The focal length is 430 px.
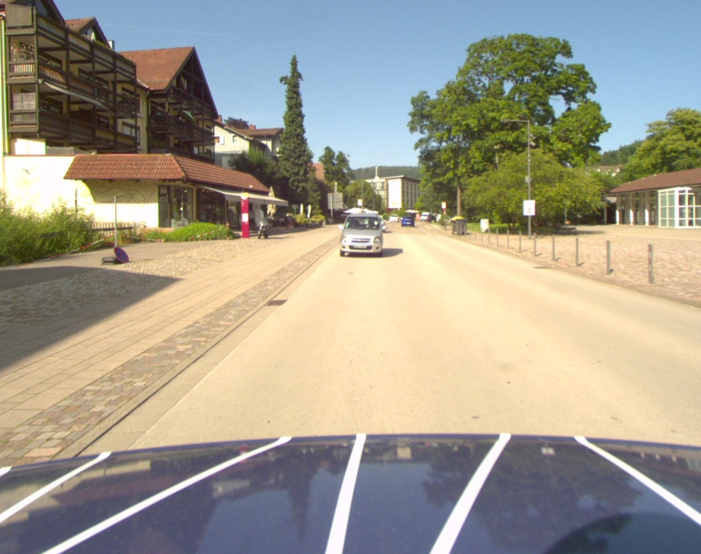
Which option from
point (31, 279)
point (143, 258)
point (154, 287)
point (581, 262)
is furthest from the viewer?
point (143, 258)

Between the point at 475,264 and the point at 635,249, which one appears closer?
the point at 475,264

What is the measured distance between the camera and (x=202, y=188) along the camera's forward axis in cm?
2754

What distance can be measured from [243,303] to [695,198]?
1426 inches

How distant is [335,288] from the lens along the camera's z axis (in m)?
10.2

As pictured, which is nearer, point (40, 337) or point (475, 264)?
point (40, 337)

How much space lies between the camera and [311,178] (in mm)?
60801

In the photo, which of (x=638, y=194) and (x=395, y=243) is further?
(x=638, y=194)

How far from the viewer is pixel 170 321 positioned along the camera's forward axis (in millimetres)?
7323

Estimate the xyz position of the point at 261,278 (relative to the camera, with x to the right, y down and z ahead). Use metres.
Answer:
(-2.42, -0.01, 11.79)

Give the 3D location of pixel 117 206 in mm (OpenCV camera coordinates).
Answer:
(-13151, -4044, 24129)

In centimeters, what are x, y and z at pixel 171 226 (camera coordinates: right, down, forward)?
(-1021, -295, 2438)

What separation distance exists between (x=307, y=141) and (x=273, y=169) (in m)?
6.76

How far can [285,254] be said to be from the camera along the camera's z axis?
1729 cm

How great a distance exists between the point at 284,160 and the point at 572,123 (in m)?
33.6

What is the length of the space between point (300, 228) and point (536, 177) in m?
20.1

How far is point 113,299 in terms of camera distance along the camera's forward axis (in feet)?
28.8

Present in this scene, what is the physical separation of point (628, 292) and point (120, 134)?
105 feet

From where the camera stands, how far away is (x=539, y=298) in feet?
27.9

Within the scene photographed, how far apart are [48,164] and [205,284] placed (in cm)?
1968

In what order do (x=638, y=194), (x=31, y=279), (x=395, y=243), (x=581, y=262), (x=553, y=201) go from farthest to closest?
(x=638, y=194) > (x=553, y=201) > (x=395, y=243) > (x=581, y=262) > (x=31, y=279)

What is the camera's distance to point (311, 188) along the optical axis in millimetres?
52192

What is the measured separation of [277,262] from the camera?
14848mm
